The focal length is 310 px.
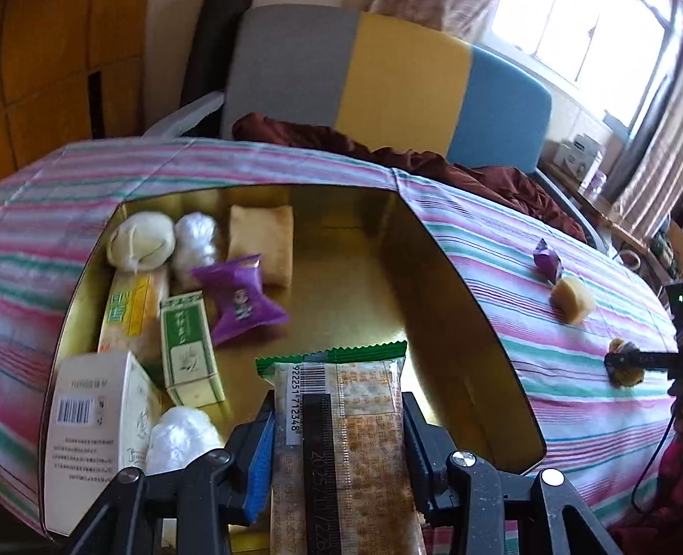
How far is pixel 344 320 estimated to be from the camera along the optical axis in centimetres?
24.0

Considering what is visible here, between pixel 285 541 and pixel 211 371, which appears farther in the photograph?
pixel 211 371

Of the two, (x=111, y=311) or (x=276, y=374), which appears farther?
(x=111, y=311)

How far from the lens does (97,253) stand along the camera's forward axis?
18.1cm

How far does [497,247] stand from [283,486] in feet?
1.336

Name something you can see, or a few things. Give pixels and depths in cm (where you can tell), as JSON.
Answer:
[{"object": "sofa", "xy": [392, 76], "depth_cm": 81.8}, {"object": "open gold tin", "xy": [447, 267], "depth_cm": 23.8}, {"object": "clear-wrapped cracker packet", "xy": [349, 448]}, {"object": "tan wrapped cake", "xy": [261, 245], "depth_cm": 24.3}, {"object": "green-and-white box", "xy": [189, 350], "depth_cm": 15.8}, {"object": "white wrapped roll", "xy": [196, 242], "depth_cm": 23.0}]

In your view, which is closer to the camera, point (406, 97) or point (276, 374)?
point (276, 374)

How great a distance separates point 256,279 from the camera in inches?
8.12

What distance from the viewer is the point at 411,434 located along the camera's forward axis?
0.085 metres

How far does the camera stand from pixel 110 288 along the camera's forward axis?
19.8cm

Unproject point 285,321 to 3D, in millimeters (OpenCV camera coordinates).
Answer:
(-40, 31, 216)

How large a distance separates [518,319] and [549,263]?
0.152 m

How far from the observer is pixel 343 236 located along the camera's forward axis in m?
0.318

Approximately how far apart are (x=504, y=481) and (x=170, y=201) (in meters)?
0.301

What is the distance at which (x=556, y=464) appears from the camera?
16.8cm

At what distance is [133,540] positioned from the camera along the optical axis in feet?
0.120

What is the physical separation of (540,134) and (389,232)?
1033 millimetres

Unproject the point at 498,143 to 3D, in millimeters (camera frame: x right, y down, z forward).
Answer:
(545, -489, 917)
